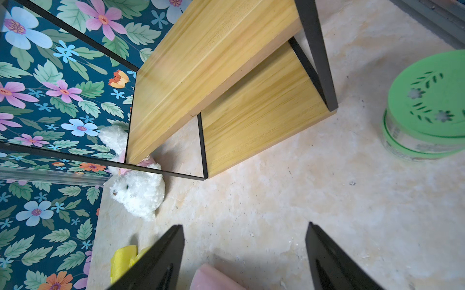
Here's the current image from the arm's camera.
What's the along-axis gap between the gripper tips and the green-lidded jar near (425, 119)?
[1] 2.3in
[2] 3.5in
1
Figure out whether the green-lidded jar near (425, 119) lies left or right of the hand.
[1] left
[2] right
2
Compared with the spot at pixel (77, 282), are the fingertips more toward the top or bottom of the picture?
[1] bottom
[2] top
2
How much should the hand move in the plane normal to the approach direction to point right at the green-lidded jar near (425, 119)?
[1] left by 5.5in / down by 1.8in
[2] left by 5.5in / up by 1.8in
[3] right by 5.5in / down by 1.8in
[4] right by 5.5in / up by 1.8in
4
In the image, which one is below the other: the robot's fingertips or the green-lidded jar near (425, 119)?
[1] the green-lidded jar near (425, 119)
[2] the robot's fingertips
2
